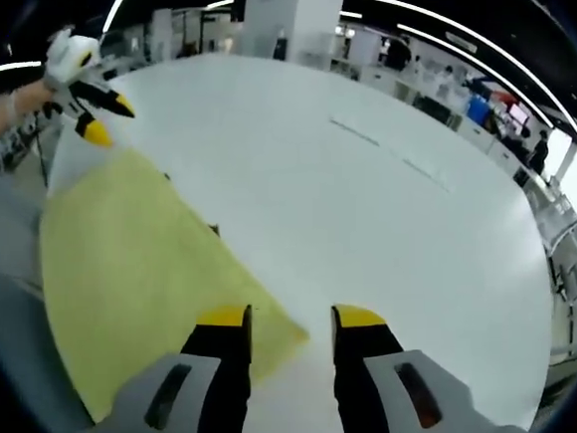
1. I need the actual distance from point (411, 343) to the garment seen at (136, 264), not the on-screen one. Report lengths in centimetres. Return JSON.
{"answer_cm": 26.3}
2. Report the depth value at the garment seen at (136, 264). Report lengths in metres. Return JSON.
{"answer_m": 0.157}
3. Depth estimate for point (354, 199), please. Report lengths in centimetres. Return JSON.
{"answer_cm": 25.7}
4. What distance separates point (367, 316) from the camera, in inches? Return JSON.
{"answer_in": 3.4}
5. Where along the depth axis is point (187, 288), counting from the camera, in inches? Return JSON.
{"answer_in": 6.0}
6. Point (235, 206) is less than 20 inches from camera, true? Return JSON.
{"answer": true}
